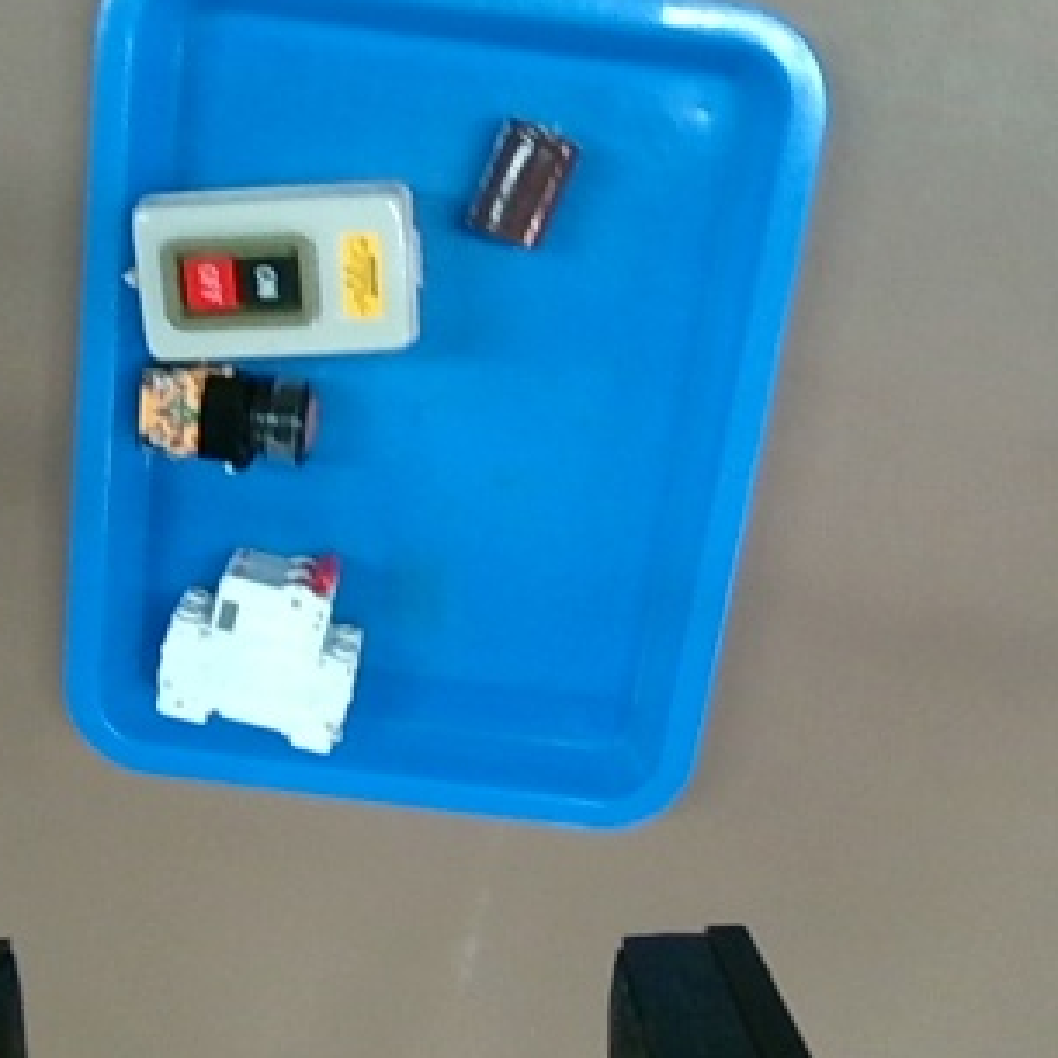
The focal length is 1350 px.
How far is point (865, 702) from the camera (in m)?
0.58
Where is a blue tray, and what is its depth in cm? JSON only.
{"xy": [671, 341], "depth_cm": 53.1}
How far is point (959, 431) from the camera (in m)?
0.54
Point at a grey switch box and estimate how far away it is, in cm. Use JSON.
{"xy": [279, 275], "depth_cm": 47.7}
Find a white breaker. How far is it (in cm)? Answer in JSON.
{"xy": [258, 657], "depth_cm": 54.1}
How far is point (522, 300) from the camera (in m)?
0.53
